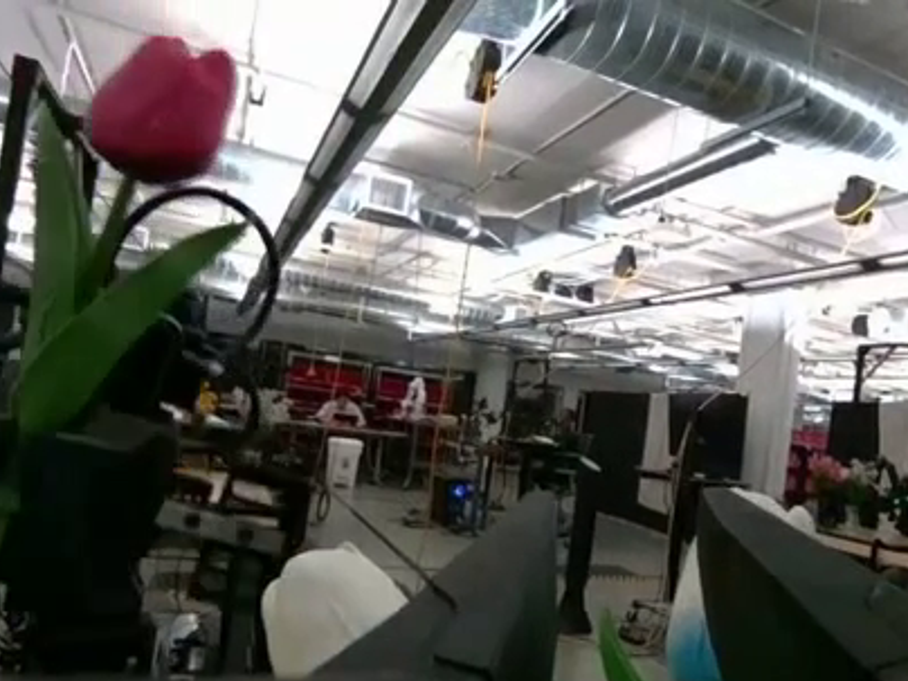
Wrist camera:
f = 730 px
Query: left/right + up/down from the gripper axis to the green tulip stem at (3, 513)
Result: Move 18.8 centimeters left and 6.1 centimeters down.
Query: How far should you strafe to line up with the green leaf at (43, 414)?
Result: Something like 17.6 centimeters left.
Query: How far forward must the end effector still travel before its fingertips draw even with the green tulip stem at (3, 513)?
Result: Something like 10.9 centimeters.
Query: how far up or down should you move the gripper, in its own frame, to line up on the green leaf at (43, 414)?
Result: Go 3.1 centimeters down.
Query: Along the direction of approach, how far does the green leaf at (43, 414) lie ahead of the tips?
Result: Still 12.1 centimeters.
